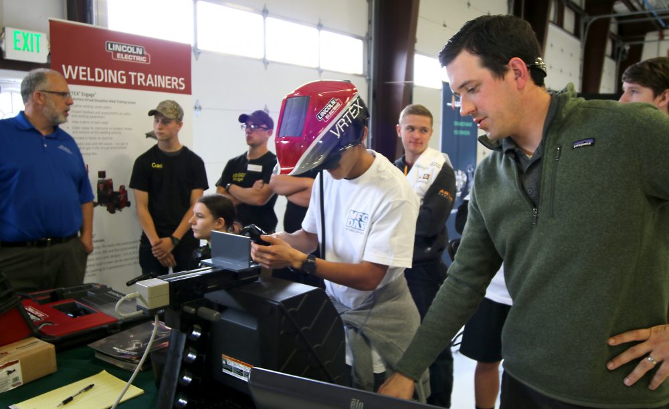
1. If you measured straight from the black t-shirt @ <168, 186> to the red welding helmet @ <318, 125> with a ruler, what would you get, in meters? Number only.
1.84
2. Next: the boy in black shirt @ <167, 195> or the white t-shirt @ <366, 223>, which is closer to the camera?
white t-shirt
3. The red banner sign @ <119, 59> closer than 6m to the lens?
Yes.
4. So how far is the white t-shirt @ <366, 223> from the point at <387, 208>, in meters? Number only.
0.08
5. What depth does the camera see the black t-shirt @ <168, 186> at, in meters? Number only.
3.32
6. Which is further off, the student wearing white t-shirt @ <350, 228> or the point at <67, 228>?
point at <67, 228>
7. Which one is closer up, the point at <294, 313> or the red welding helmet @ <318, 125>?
point at <294, 313>
